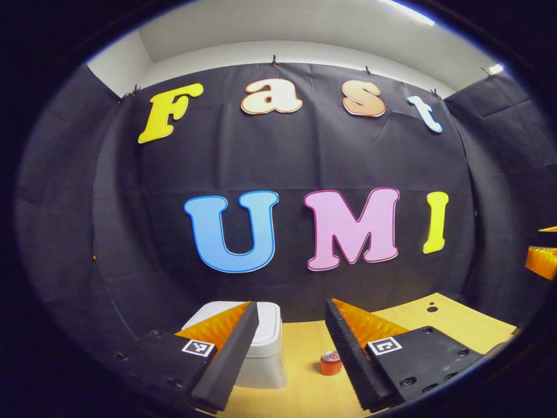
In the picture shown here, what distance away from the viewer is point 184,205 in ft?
2.04

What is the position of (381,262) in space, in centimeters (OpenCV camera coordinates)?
(38.7, 23.0, 59.9)

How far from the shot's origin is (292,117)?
2.066 ft

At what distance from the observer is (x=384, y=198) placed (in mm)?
594

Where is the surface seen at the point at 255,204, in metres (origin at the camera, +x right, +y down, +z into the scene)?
(-0.076, -0.017, 0.612)

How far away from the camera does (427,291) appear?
58.0cm

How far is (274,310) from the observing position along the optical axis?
0.40 metres

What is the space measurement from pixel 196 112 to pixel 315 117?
493 mm

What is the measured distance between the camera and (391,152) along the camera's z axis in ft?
1.98

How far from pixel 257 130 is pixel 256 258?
0.52 metres

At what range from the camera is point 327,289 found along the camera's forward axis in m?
0.62

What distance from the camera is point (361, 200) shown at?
0.60 m

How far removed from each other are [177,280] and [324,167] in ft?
2.48

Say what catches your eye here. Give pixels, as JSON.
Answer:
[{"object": "can", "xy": [331, 362]}]

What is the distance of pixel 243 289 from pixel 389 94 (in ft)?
3.87
